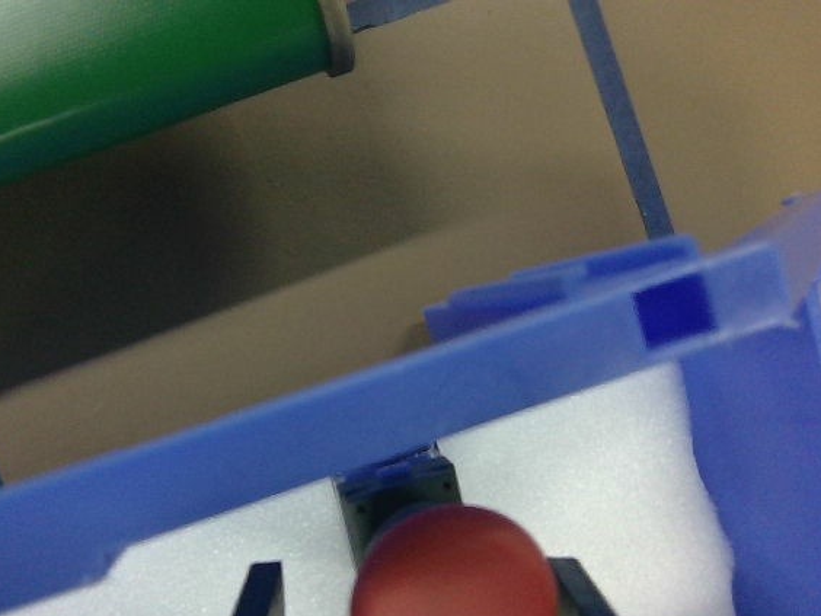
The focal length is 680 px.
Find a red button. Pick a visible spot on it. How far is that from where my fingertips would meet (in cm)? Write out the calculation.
Where the fingertips would meet: at (412, 593), depth ~ 16.0 cm
Red button: at (454, 593), depth ~ 14.6 cm
Forward = object depth - fingertip depth = 14.6 - 16.0 = -1.4 cm
Right of the fingertips ~ 0.8 cm
Down from the fingertips ~ -0.5 cm
Distance = sqrt(forward**2 + right**2 + down**2) = sqrt((-1.4)**2 + 0.8**2 + (-0.5)**2) = 1.7 cm
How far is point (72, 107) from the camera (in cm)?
14.7
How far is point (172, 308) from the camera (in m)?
0.218
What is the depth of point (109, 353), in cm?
21.7
